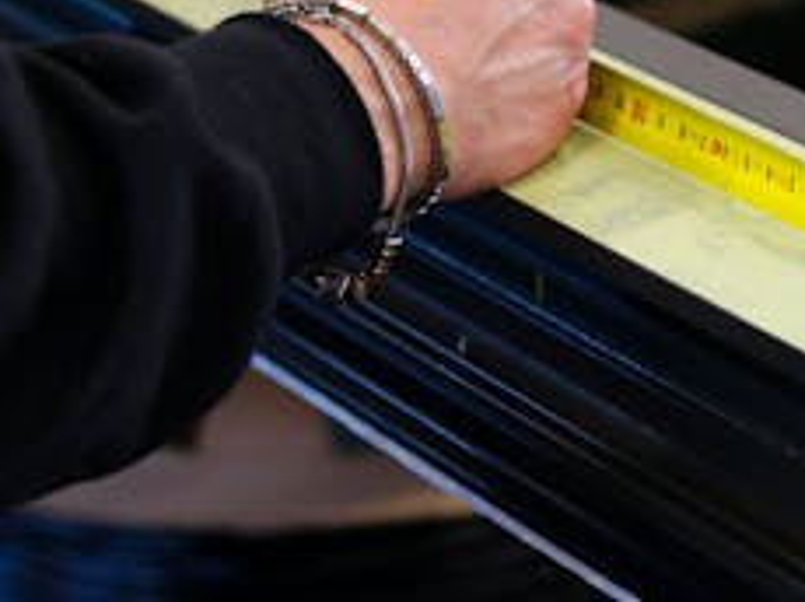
The longest visible dimension of the beaded bracelet at pixel (428, 99) is 0.09 m.
Seen from the camera, the beaded bracelet at pixel (428, 99) lies at a depth of 1.29 m.
